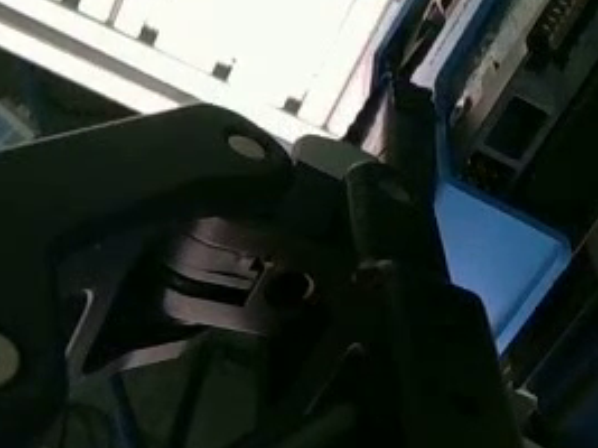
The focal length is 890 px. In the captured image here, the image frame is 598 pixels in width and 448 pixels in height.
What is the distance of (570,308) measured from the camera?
5.12 inches

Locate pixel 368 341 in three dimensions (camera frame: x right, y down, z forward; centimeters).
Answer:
(0.7, 1.2, 8.9)

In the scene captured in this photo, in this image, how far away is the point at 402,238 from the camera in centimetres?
10.6

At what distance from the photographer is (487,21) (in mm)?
147

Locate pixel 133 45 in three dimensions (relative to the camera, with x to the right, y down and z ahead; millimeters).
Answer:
(-82, -90, 465)

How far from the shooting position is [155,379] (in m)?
1.540

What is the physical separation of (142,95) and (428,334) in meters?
0.407

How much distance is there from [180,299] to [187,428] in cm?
141.5

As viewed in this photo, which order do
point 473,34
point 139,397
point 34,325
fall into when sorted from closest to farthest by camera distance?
1. point 34,325
2. point 473,34
3. point 139,397

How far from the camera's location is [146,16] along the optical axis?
461mm

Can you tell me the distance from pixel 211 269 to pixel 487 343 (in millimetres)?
36

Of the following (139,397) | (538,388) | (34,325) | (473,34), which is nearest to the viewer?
(34,325)

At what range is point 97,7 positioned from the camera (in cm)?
45.9

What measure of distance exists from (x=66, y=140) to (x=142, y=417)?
1.530 meters

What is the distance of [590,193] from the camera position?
0.123 meters

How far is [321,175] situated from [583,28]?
4.1cm

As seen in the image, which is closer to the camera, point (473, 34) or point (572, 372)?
point (572, 372)

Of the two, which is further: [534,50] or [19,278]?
[534,50]

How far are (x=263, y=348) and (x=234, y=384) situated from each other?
56.80 inches

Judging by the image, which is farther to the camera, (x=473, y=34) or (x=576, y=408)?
(x=473, y=34)

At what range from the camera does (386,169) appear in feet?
0.390

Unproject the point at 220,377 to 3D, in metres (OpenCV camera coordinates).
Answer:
(-0.127, 0.258, 1.525)

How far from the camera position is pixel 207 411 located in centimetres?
155.2
